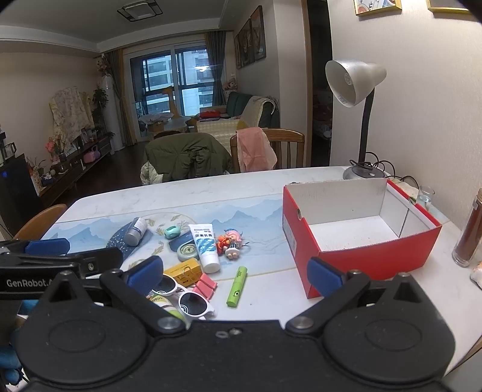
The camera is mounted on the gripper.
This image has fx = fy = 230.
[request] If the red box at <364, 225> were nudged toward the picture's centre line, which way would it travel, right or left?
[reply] Left
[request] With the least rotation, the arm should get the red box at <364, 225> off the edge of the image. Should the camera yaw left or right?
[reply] Left
